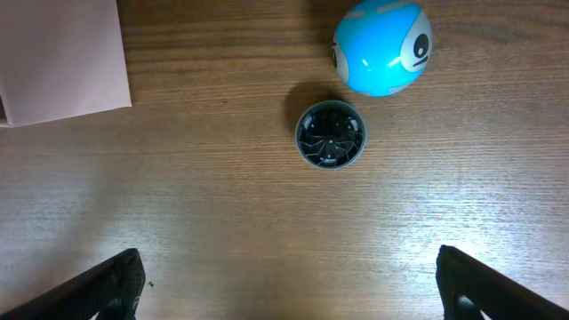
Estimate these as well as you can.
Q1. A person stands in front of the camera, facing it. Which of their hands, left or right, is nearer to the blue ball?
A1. left

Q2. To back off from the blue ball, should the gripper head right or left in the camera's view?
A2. left

